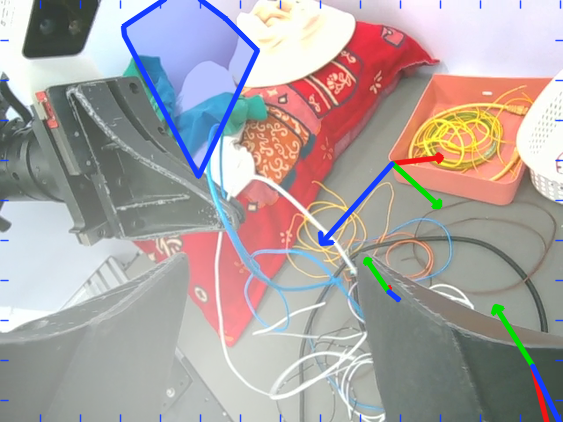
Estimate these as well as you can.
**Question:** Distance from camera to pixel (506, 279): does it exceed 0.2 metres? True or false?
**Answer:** true

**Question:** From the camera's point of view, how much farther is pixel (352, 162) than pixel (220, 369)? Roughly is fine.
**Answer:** Just about 0.11 metres.

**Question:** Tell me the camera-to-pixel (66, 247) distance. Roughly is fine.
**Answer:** Close to 0.74 metres.

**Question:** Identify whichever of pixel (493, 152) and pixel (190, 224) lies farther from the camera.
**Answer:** I think pixel (493, 152).

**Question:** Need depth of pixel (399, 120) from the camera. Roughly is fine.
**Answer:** 0.67 metres from the camera.

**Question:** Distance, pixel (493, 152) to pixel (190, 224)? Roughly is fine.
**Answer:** I'd say 0.52 metres.

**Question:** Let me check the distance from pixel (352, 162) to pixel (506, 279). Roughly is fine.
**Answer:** Around 0.33 metres, point to point.

